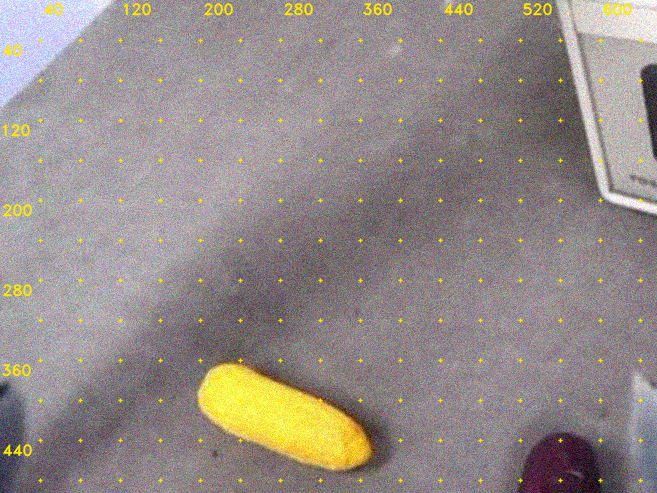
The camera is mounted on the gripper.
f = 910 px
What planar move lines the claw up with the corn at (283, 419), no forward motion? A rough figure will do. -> 34 mm left and 246 mm down in the gripper's frame.
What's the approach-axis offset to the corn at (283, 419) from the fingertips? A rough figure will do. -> Estimated 374 mm.
